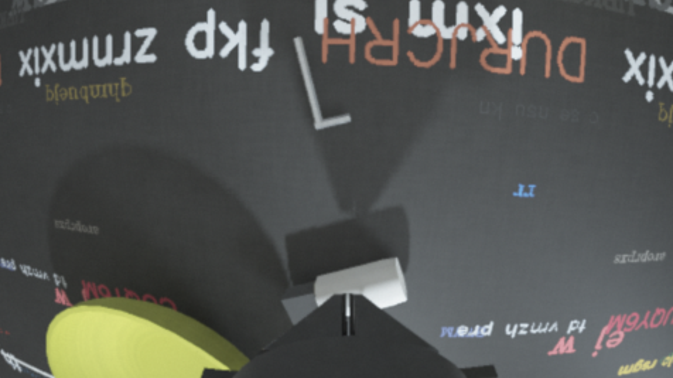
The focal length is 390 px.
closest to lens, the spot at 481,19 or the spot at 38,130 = The spot at 481,19.
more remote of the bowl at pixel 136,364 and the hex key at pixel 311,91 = The bowl.
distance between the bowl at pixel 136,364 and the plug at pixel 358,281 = 162 mm.
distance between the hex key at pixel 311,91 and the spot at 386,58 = 31 mm.
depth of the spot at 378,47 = 141 mm.
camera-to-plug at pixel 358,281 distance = 155 mm.
